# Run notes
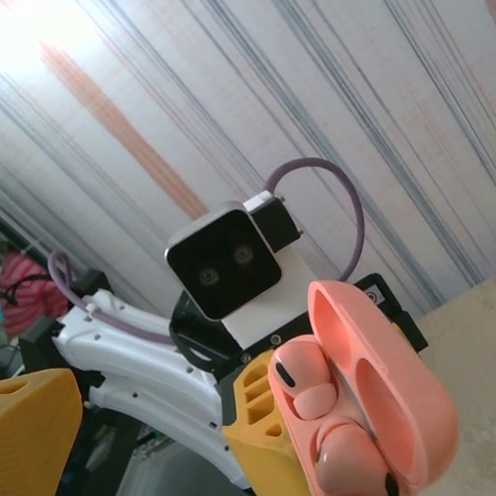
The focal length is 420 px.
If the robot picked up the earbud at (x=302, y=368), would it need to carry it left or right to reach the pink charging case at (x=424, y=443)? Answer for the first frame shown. right
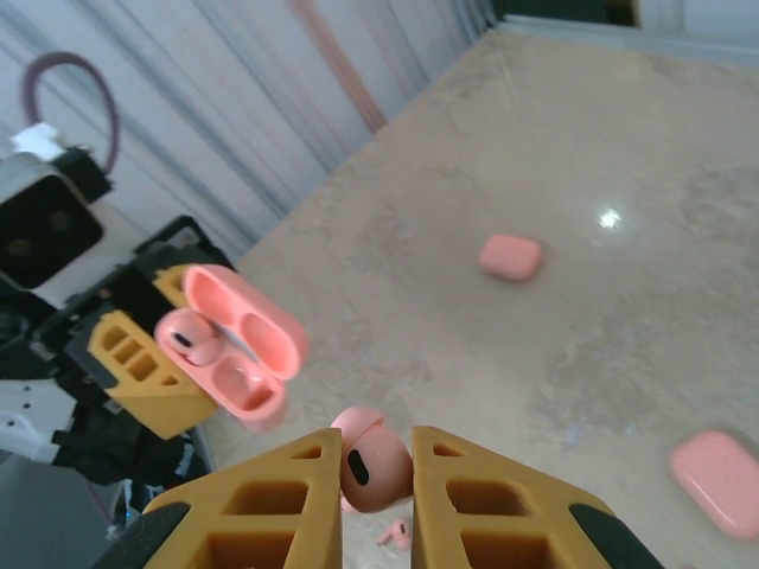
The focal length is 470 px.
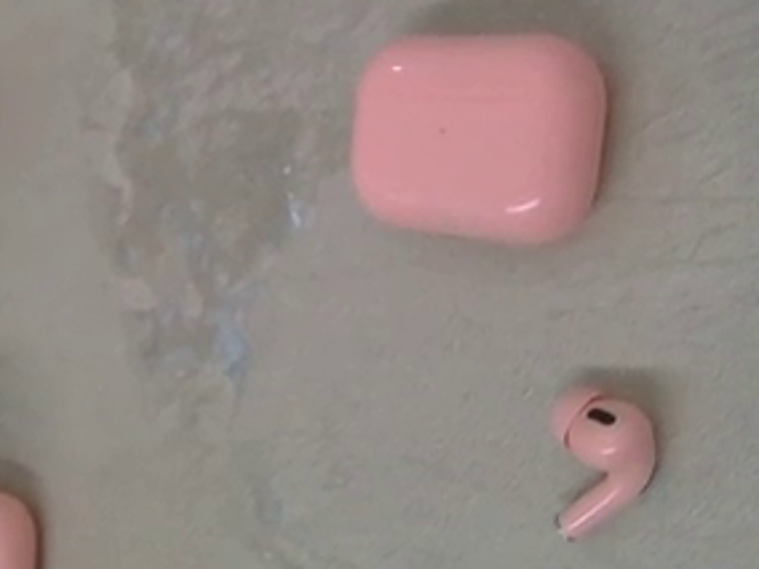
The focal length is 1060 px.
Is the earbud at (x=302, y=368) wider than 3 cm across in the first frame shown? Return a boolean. false
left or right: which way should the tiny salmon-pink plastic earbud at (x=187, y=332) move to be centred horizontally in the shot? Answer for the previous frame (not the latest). right
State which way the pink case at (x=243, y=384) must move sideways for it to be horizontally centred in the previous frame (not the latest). right
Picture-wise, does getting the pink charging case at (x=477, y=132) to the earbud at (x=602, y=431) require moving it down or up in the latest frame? down
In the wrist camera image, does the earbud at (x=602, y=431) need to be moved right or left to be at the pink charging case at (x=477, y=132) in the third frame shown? left
